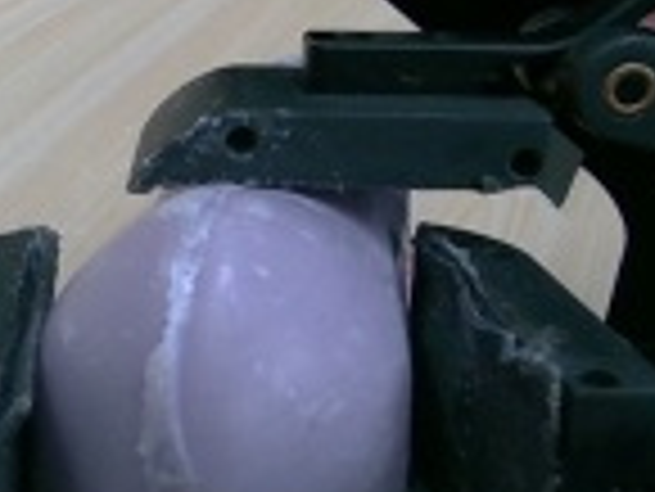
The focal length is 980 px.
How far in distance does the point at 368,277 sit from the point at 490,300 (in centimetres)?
1.2

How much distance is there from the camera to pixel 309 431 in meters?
0.07

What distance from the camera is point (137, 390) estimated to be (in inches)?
2.90

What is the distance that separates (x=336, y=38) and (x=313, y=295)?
0.126 ft

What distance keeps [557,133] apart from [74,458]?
0.192 ft

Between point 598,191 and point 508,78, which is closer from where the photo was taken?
point 508,78

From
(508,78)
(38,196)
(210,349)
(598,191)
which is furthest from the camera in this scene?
(598,191)

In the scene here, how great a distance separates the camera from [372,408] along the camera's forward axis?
7.8 centimetres

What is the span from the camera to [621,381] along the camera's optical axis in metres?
0.07

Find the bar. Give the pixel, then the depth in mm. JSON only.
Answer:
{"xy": [219, 485], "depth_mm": 71}

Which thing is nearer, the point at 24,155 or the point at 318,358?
the point at 318,358

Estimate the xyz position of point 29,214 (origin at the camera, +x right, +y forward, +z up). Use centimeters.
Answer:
(-8.5, 27.0, 0.9)

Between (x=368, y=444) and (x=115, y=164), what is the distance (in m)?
0.24

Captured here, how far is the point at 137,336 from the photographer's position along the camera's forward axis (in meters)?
0.08

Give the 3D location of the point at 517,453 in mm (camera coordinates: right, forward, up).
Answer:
(14, 80, -16)

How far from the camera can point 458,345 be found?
0.296 ft

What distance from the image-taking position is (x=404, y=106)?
0.303 ft

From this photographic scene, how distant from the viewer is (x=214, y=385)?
72 millimetres
